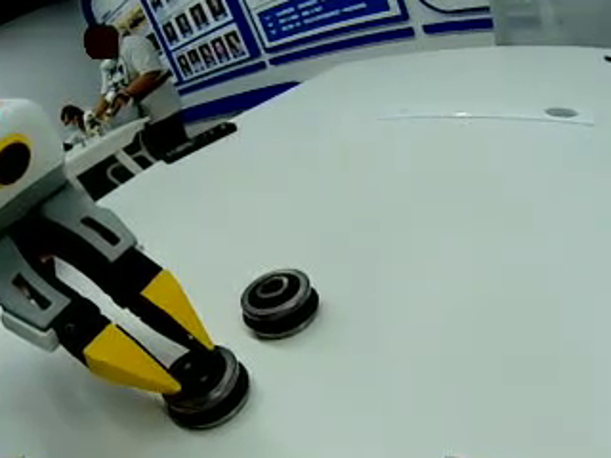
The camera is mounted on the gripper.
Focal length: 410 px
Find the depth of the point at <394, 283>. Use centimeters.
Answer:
22.9 centimeters
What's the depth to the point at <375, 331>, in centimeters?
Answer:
20.0 centimeters
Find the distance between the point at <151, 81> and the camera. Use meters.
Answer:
2.195 meters
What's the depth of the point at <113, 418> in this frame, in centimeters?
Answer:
18.8 centimeters
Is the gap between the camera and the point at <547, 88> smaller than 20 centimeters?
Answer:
no
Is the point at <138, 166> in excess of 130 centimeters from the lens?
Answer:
yes
